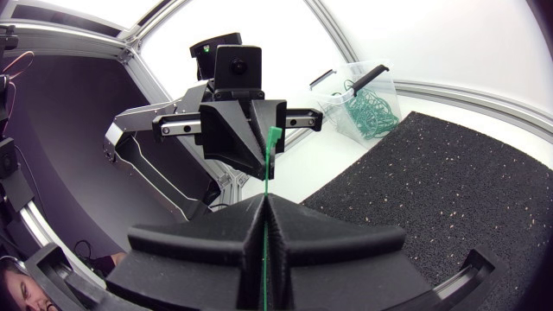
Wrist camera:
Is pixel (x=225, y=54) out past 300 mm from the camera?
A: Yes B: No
B
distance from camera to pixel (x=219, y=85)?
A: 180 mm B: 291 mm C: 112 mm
A
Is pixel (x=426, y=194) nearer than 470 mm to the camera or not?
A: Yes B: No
A
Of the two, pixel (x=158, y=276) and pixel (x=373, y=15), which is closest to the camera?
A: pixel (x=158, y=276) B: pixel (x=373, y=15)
A
